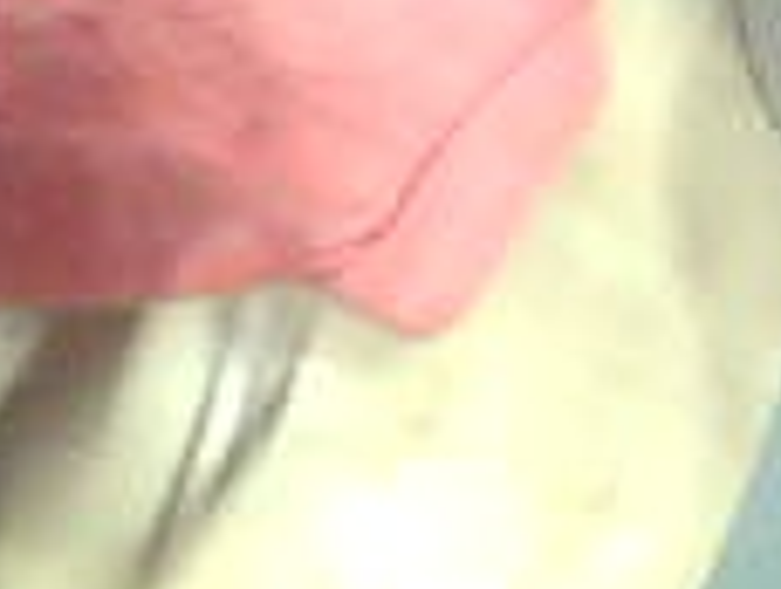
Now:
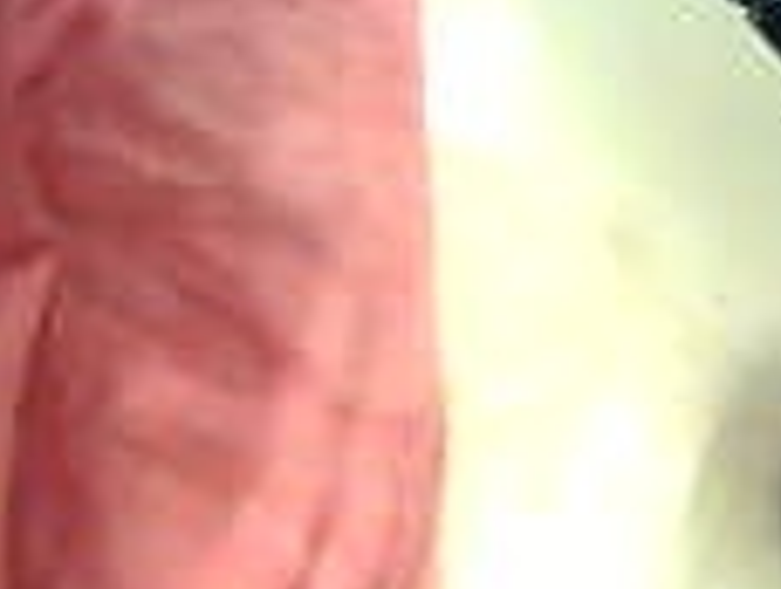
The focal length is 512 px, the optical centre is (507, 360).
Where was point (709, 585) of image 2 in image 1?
[688, 19]
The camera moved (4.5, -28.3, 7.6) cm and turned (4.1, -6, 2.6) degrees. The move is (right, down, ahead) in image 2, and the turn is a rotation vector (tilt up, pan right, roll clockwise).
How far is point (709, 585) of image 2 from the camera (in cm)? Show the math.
Same point in image 1: (688, 19)
Lens distortion: too large to triangulate
Estimated depth ≈ 19.0 cm
